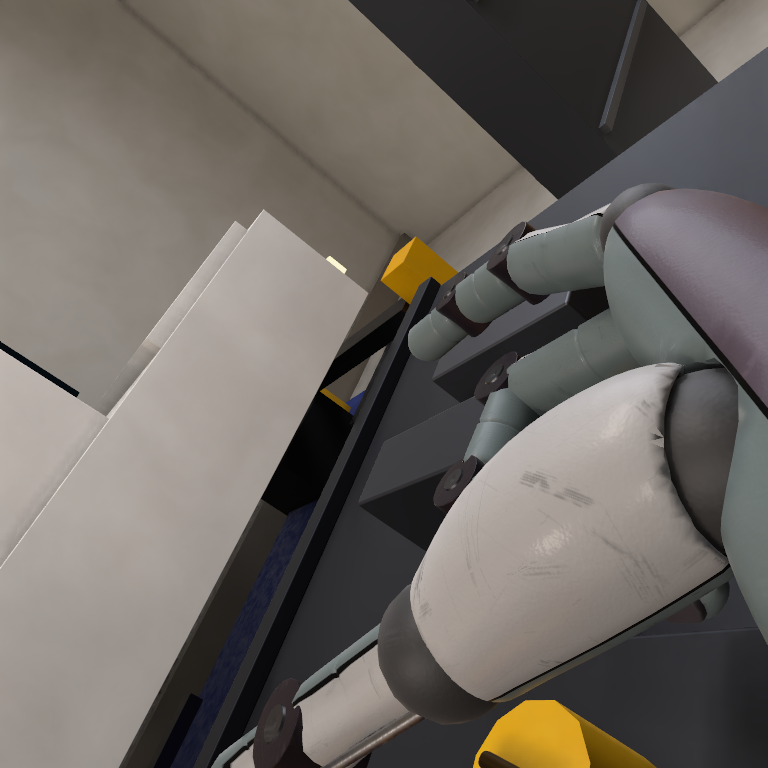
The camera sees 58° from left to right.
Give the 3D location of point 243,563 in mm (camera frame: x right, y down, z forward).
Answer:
(-696, 889, 3439)

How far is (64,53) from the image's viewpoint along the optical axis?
12.987ft

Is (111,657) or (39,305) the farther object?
(39,305)

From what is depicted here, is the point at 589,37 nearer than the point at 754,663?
No

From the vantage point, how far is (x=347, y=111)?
171.04 inches

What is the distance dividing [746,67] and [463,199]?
13.211 feet

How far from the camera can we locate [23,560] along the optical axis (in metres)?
1.59

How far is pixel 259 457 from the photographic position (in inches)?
79.06

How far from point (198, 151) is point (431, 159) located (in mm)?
1443

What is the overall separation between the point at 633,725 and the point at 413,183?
4603 millimetres

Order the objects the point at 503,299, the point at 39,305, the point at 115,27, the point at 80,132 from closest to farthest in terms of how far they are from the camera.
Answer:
the point at 503,299 → the point at 39,305 → the point at 80,132 → the point at 115,27

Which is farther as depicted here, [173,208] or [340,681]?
[173,208]

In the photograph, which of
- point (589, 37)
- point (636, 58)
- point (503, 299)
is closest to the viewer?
point (503, 299)

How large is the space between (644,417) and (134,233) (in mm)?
4071

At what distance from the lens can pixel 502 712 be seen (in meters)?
0.39

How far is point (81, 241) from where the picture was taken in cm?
362.3

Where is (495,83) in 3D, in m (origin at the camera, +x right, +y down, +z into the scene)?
(0.295, -0.794, 1.835)

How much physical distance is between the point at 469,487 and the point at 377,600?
50.7 centimetres

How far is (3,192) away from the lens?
348.2 cm

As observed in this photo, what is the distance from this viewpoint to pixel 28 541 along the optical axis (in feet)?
5.27

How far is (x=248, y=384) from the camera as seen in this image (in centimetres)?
207.1

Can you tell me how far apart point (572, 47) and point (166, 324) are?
1.39 meters

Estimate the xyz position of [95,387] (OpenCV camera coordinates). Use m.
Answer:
(-1.413, 0.017, 3.402)
